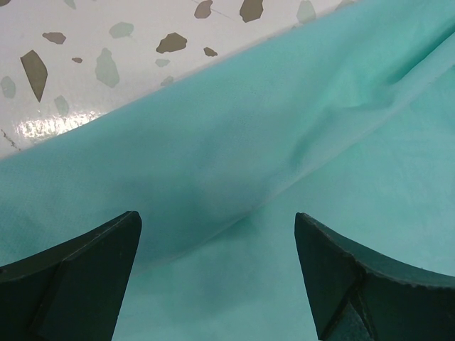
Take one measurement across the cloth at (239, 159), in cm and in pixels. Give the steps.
Physical size ≈ 20.2 cm
Edge pixels: (200, 72), (312, 321)
Size in pixels = √((312 − 200)² + (321 − 72)²) = 273 px
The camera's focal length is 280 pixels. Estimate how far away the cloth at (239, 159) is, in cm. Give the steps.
Depth = focal length × physical size / size in pixels = 280 × 20.2 / 273 = 20.7 cm
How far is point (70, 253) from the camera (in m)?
0.09
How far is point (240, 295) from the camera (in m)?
0.20
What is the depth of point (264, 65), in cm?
18.4
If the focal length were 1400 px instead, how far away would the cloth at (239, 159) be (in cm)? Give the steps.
Depth = focal length × physical size / size in pixels = 1400 × 20.2 / 273 = 103.6 cm
